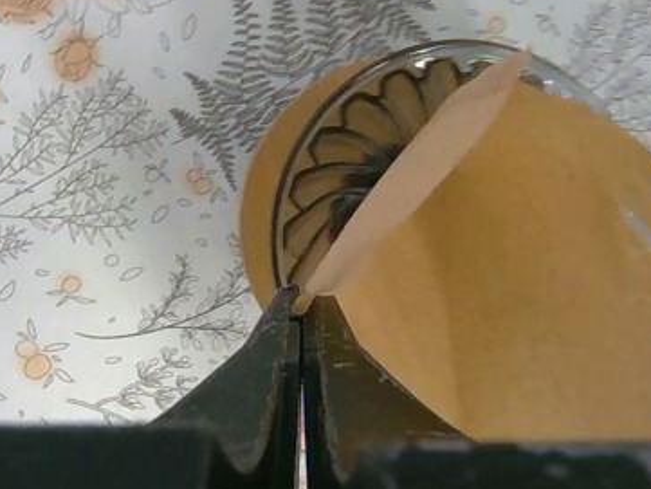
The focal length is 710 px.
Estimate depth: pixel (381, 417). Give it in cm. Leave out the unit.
8.3
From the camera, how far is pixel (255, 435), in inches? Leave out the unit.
3.0
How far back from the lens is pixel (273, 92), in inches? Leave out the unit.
13.6
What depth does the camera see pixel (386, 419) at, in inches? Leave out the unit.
3.3
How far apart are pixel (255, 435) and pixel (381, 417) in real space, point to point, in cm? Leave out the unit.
1.6
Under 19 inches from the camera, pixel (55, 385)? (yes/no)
Yes.
